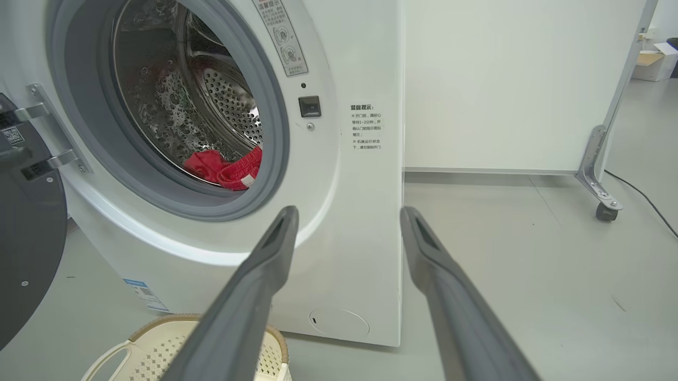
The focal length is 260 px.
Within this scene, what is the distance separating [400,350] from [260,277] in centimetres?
48.1

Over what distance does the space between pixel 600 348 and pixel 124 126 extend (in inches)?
34.35

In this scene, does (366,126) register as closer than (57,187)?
Yes

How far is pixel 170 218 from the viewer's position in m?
0.40

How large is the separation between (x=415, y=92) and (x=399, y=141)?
0.59m

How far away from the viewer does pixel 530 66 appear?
0.65 metres

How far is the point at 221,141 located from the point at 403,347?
61.3 centimetres

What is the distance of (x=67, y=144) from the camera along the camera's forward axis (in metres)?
0.35

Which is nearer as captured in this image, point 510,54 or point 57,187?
point 57,187

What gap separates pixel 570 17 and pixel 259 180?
81.2 cm

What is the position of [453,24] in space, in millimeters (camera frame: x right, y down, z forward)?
(291, -465, 633)

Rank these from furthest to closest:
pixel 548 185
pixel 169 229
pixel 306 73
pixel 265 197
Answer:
pixel 548 185, pixel 169 229, pixel 265 197, pixel 306 73

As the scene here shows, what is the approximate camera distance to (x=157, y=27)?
494mm

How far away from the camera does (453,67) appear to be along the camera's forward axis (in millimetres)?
686

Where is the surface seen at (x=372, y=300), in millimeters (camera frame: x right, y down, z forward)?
(53, 139, 393)

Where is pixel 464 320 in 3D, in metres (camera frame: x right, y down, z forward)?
(0.032, 0.028, 0.064)

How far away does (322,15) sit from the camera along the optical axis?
20.4 centimetres

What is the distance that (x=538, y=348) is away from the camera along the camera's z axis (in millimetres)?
435

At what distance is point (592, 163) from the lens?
731 millimetres

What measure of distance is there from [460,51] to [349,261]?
0.65 metres

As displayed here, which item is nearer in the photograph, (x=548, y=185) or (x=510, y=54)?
(x=510, y=54)

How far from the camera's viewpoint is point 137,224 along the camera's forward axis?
42.1 centimetres

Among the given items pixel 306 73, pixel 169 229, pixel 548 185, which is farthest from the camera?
pixel 548 185
